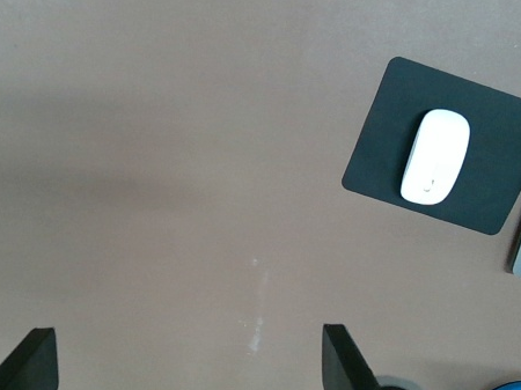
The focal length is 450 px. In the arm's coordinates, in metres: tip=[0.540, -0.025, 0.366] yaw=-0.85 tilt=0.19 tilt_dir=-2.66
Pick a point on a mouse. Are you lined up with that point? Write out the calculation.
Mouse: at (434, 155)
Going straight down, the gripper lands at: (224, 132)
Offset right in the picture ≈ 0.235 m
Offset up in the picture ≈ -0.025 m
Picture right, in the arm's axes = (cos(yaw), sin(yaw)) = (cos(-0.85), sin(-0.85)) = (0.660, -0.751)
Picture up, in the arm's axes = (-sin(yaw), cos(yaw)) = (0.751, 0.660)
Move = offset right * picture right + offset up * picture up = 0.235 * (0.660, -0.751) + (-0.025) * (0.751, 0.660) = (0.136, -0.193) m
New position = tip + move = (0.540, -0.025) + (0.136, -0.193) = (0.676, -0.218) m
Length of the move = sqrt(0.136^2 + (-0.193)^2) = 0.236 m
Lined up (within 0.02 m)? 0.236 >= 0.02, so no
